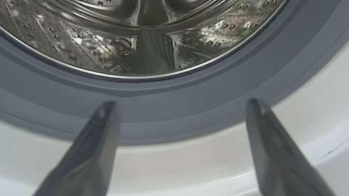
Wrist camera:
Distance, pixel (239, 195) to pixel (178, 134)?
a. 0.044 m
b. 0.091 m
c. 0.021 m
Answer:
b
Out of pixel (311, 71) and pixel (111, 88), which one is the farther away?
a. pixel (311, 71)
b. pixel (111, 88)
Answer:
b
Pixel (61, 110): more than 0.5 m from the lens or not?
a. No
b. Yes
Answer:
a
